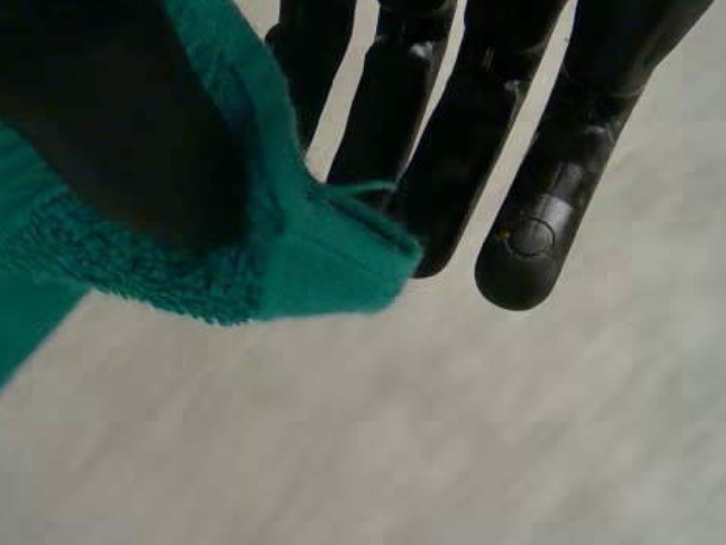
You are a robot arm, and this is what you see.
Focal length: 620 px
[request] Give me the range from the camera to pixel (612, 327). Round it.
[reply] 64 centimetres
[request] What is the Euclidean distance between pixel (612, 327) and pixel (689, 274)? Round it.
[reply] 11 centimetres
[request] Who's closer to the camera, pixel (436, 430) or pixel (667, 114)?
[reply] pixel (436, 430)
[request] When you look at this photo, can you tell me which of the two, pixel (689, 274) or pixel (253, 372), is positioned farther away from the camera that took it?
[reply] pixel (689, 274)
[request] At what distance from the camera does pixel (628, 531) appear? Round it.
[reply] 60 centimetres
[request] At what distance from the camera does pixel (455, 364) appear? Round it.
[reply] 59 centimetres
